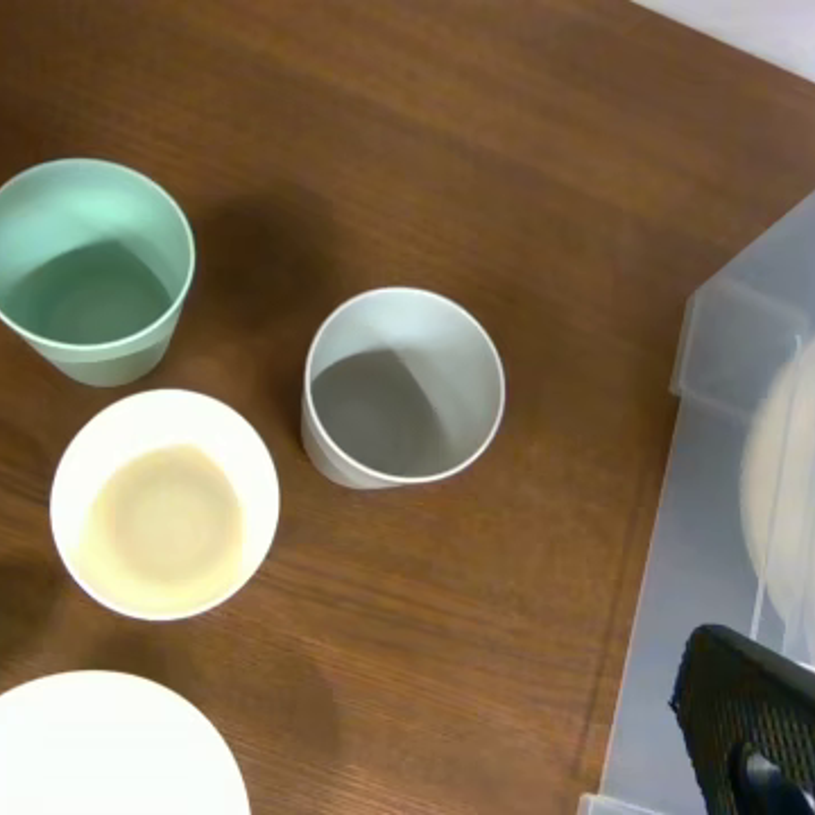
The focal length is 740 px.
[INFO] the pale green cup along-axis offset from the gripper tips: 10 inches
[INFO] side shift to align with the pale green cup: left by 4 inches
